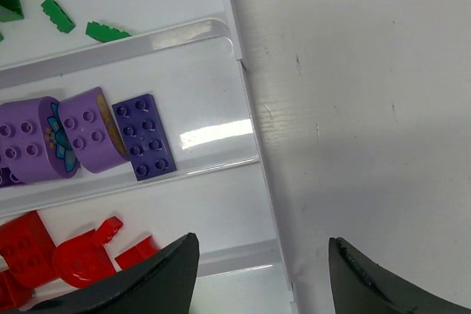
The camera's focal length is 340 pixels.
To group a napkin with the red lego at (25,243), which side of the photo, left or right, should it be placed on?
Left.
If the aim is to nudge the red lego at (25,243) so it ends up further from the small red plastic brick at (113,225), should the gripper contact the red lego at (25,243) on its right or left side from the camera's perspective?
Right.
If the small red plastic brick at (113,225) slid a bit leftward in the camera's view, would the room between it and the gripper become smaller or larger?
Larger.
